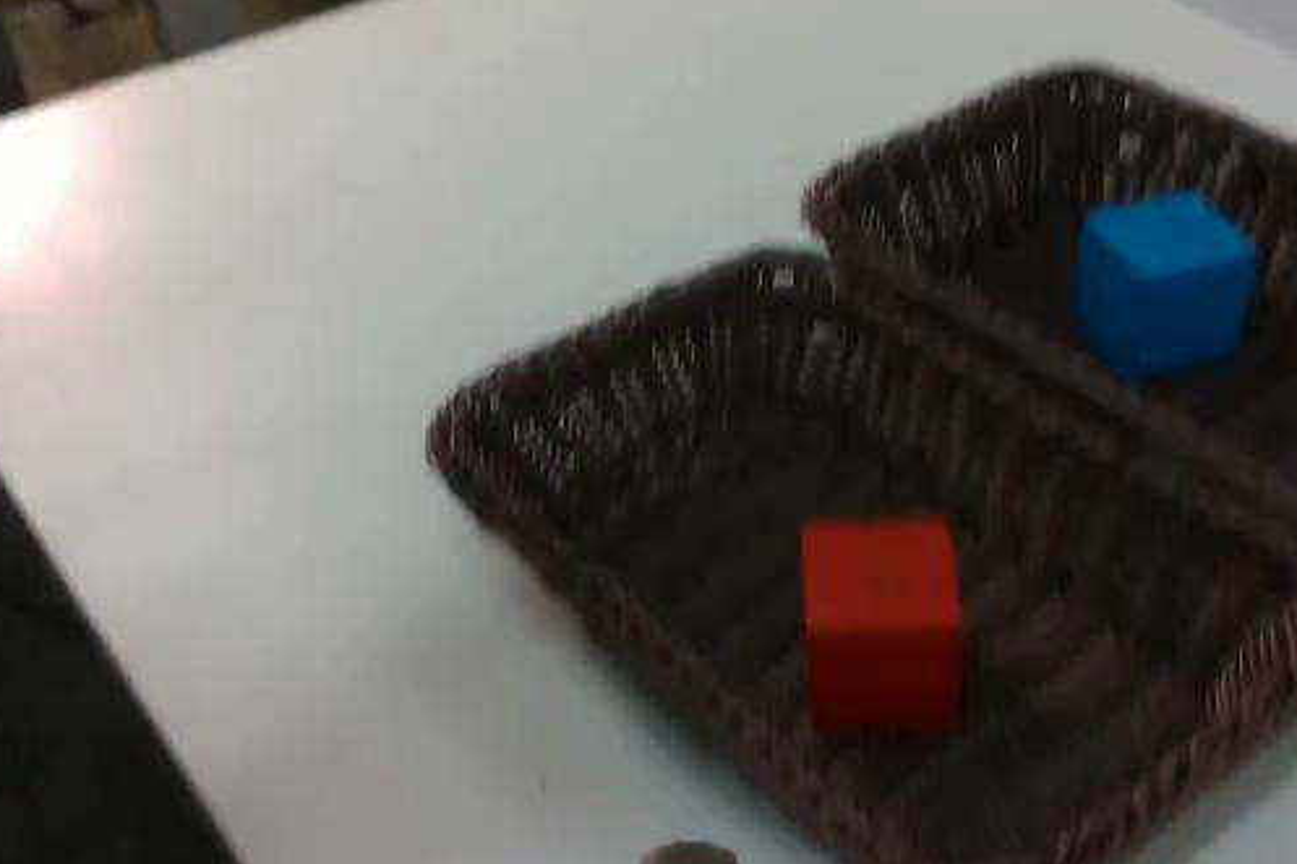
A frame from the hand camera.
[request] i wonder if the red cube near (883, 588) is wider than 2 cm
[reply] Yes
[request] i wonder if the blue cube near (1167, 270) is wider than 5.5 cm
[reply] Yes
[request] How much does the red cube near (883, 588) measure along its longest side? Use centimetres.
[reply] 6.7 cm
[request] distance from the red cube near (883, 588) to the blue cube near (1167, 270)? Use centimetres.
[reply] 20.2 cm
[request] Of the red cube near (883, 588) and the blue cube near (1167, 270), which lies nearer to the camera?
[reply] The red cube
[request] What's the depth to the basket near (656, 452)? Use centimetres.
[reply] 63.0 cm
